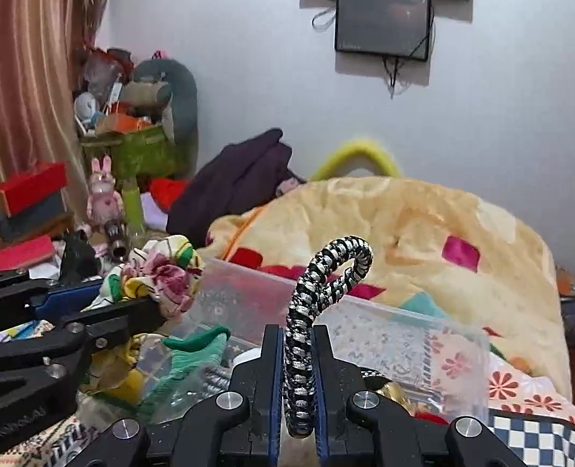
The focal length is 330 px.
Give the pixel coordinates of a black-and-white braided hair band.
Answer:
(322, 303)

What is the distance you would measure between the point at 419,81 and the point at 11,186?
1611 millimetres

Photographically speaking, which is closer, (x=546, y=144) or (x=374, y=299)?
(x=374, y=299)

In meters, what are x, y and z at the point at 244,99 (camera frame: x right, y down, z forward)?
(-0.217, -0.688, 1.598)

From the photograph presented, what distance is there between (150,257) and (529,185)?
1.592m

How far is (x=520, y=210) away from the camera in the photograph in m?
1.276

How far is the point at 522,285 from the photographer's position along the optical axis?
1.837 ft

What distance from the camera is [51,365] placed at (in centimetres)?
8.5

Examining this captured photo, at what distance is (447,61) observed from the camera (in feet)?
3.785

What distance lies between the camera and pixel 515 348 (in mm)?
394

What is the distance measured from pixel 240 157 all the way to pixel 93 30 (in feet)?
5.535

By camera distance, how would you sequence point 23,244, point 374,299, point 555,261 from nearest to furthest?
point 374,299 < point 23,244 < point 555,261

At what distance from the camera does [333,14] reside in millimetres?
1251

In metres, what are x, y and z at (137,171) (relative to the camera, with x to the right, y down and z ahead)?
(-0.734, -0.314, 1.500)

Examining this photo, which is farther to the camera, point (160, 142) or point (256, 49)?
point (160, 142)

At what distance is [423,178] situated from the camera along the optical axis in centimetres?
142.9

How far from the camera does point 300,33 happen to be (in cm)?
134.7

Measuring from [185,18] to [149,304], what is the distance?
1890 millimetres
